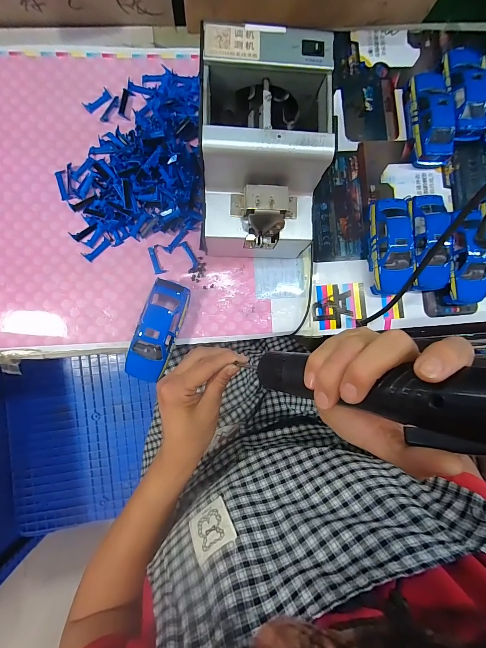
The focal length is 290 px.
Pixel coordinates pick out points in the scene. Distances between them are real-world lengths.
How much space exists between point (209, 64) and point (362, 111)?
0.27 meters

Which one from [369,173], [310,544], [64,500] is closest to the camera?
[310,544]

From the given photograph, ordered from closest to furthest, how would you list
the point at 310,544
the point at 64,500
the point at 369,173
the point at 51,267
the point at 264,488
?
the point at 310,544, the point at 264,488, the point at 51,267, the point at 369,173, the point at 64,500

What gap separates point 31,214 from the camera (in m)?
0.39

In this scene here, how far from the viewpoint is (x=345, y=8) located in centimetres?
40.3

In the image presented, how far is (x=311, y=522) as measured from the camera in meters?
0.26

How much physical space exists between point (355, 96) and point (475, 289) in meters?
0.32

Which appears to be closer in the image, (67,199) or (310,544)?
(310,544)

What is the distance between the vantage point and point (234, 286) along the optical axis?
0.40 metres

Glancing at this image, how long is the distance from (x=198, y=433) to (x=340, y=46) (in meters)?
0.56

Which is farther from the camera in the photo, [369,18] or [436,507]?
[369,18]

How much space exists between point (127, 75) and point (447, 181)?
47.5cm

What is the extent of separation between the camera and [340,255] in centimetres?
41.3

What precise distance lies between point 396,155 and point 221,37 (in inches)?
11.63

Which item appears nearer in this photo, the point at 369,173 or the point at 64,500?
the point at 369,173

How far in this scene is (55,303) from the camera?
15.17 inches

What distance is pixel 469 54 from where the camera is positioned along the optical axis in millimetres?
433

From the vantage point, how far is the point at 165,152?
0.38m

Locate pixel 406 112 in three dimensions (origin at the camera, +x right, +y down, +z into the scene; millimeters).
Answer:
(237, -306, 425)

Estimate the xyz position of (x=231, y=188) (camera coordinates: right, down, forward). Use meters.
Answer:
(-0.013, -0.147, 0.320)

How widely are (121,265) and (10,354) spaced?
7.24 inches

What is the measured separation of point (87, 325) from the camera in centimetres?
38.9

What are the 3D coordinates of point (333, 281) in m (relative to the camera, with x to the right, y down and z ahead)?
(0.127, -0.060, 0.412)
